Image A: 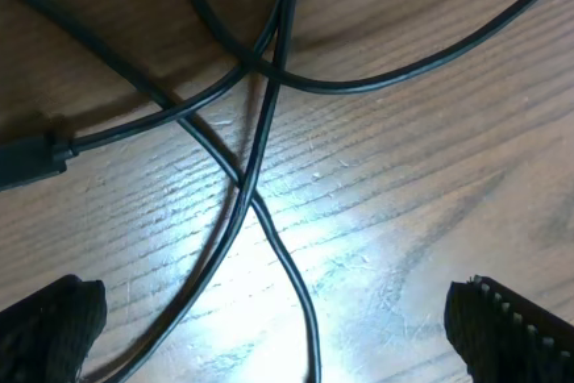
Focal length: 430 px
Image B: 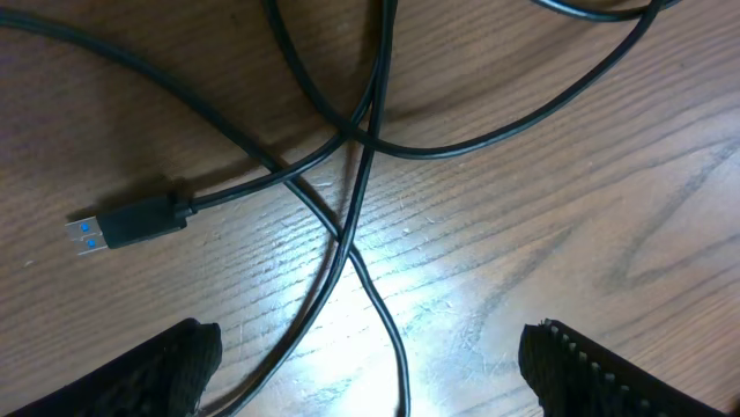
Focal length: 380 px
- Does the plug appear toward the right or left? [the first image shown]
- left
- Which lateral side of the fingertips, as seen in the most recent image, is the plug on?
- left
